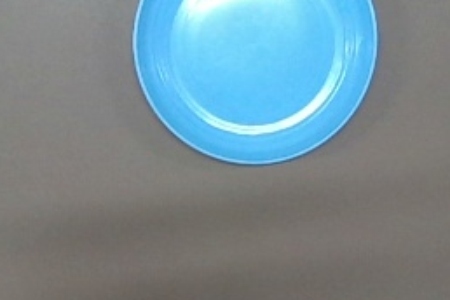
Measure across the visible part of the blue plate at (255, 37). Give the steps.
Physical span ≈ 19.6 cm
Opposite edges: (135, 40), (375, 40)
Span in pixels = 375 - 135 = 240 px
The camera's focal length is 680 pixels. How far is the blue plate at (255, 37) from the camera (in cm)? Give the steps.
Distance from the camera = focal length · physical span / span in pixels = 680 · 19.6 / 240 = 55.5 cm
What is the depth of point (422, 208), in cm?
59.6
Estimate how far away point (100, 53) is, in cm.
56.9
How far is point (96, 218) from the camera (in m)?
0.592
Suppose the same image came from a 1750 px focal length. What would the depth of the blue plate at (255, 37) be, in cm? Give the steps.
Distance from the camera = focal length · physical span / span in pixels = 1750 · 19.6 / 240 = 142.9 cm
